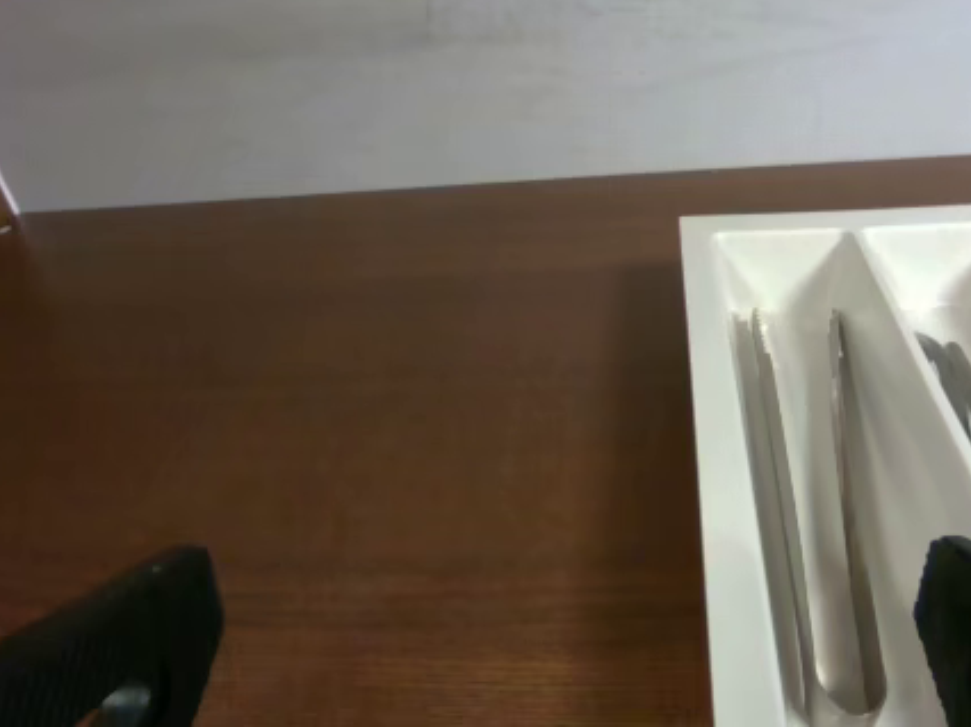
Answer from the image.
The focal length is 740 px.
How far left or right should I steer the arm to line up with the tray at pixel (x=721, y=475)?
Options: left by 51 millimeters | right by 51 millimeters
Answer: right by 51 millimeters
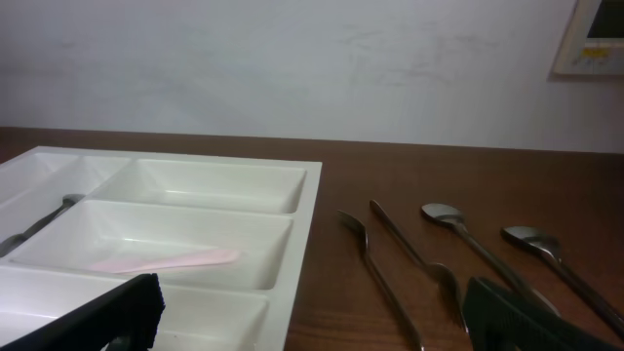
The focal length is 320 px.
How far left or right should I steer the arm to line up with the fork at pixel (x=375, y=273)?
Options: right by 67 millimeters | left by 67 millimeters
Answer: right by 67 millimeters
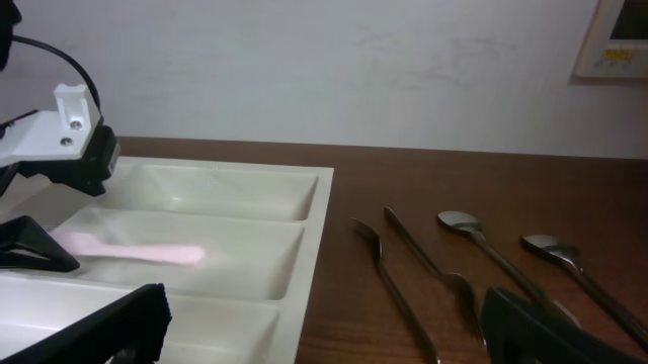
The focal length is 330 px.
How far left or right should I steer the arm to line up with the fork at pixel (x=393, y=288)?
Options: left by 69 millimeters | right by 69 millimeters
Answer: right by 69 millimeters
